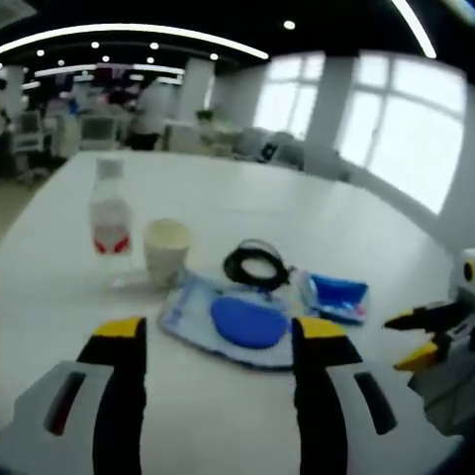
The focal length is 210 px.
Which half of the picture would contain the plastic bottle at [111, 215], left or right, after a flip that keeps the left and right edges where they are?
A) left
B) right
A
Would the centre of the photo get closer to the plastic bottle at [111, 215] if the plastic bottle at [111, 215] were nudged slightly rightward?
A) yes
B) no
A
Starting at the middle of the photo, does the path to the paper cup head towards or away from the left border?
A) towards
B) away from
A
